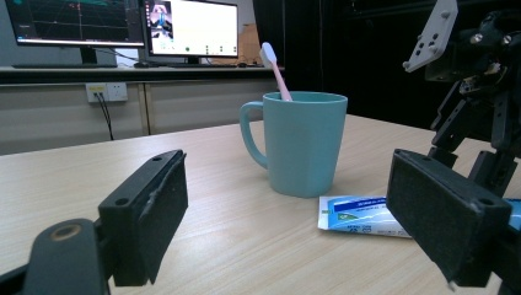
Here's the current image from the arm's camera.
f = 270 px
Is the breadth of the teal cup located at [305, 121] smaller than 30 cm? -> yes
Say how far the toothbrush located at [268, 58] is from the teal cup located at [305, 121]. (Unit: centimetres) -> roughly 11.4 cm
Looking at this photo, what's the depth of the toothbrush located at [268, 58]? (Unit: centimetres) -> roughly 31.8 cm
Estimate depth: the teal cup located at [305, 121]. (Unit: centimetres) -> roughly 24.5 cm
